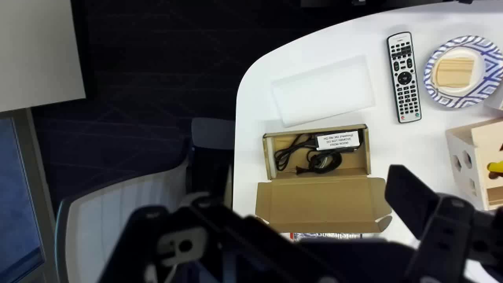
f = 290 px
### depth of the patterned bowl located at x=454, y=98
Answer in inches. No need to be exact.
26 inches

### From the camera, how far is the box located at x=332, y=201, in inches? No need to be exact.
27 inches

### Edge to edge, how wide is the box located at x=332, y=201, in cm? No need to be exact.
27 centimeters

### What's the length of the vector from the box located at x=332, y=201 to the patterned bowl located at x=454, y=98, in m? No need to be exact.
0.36 meters

